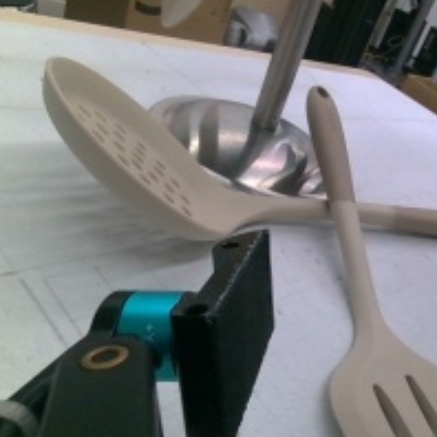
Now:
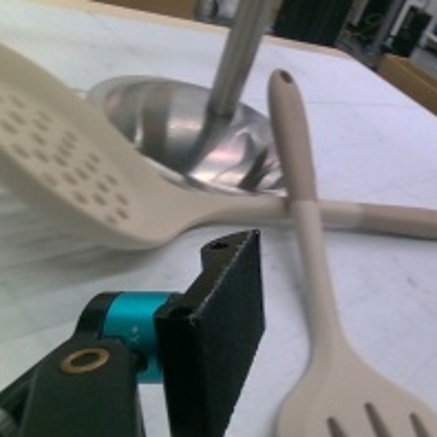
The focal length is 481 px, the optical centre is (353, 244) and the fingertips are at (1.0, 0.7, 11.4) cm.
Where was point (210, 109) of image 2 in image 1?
[255, 123]
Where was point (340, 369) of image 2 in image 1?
[381, 347]
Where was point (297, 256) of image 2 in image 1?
[338, 251]
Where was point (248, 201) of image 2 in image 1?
[292, 203]
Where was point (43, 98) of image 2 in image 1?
[118, 114]
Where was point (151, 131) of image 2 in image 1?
[205, 142]
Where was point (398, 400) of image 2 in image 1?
[434, 375]
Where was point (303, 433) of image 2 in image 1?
[352, 397]
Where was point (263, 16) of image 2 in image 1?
[304, 39]
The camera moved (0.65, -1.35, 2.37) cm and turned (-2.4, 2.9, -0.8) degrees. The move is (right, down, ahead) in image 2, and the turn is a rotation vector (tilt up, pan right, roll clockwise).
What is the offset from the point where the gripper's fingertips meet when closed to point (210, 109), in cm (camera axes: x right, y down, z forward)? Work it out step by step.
Match in image 1: (255, 123)
Lens distortion: small
With the camera's turn undone = (255, 123) rotated by (2.4, -2.9, 0.8) degrees = (230, 98)
Disparity in x = 230 - 210 = 20 px
Pixels from centre = 230 - 353 = -123 px
Depth = (focal length · move right - pixels from centre · move ahead) / disparity = (481 · 0.65 - (-123) · 2.37) / 20 = (312.65 - (-291.51)) / 20 = 604.16 / 20 = 30.2 cm
Right of the camera = (x - centre x) · depth / focal length = (210 - 353) · 30.2 / 481 = -9.0 cm
Down from the camera = (y - centre y) · depth / focal length = (109 - 244) · 30.2 / 481 = -8.5 cm
From the fingertips = (right, down, depth) - fingertips = (-9.0, -8.5, 30.2) - (1.0, 0.7, 11.4) = (-10.0, -9.2, 18.8) cm
Between the fingers? no
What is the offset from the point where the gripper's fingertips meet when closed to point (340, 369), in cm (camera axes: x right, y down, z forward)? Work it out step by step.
Match in image 1: (381, 347)
Lens distortion: small
With the camera's turn undone = (381, 347) rotated by (2.4, -2.9, 0.8) degrees = (355, 326)
Disparity in y = 326 - 369 = -43 px
Pixels from centre = 326 - 244 = 82 px
Depth = (focal length · move down - pixels from centre · move ahead) / disparity = (481 · (-1.35) - 82 · 2.37) / (-43) = (-649.35 - 194.34) / (-43) = -843.69 / (-43) = 19.6 cm
Right of the camera = (x - centre x) · depth / focal length = (340 - 353) · 19.6 / 481 = -0.5 cm
Down from the camera = (y - centre y) · depth / focal length = (369 - 244) · 19.6 / 481 = 5.1 cm
From the fingertips = (right, down, depth) - fingertips = (-0.5, 5.1, 19.6) - (1.0, 0.7, 11.4) = (-1.5, 4.4, 8.2) cm
Between the fingers? no
